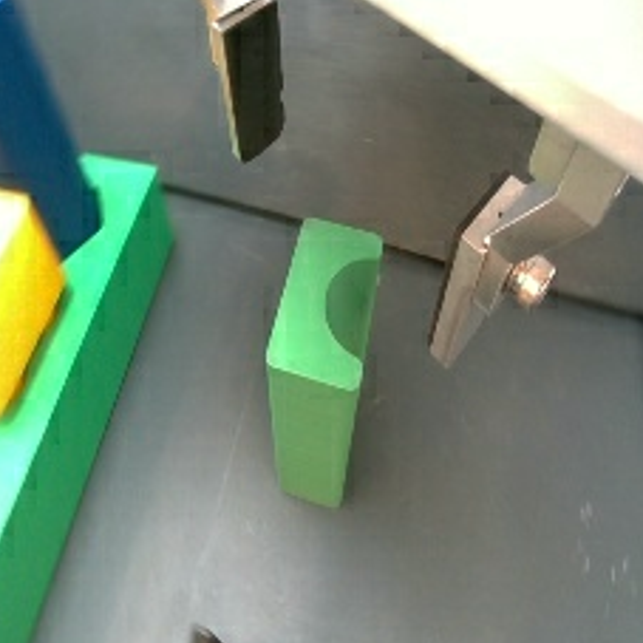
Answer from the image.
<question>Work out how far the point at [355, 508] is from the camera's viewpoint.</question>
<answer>24.1 centimeters</answer>
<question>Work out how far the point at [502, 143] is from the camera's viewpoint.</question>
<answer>28.7 centimeters</answer>
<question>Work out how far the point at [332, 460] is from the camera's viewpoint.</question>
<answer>19.9 centimeters</answer>
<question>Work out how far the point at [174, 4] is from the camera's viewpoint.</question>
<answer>31.1 centimeters</answer>
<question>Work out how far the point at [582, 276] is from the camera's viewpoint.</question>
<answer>29.2 centimeters</answer>
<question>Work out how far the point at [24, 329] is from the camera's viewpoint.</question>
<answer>20.2 centimeters</answer>
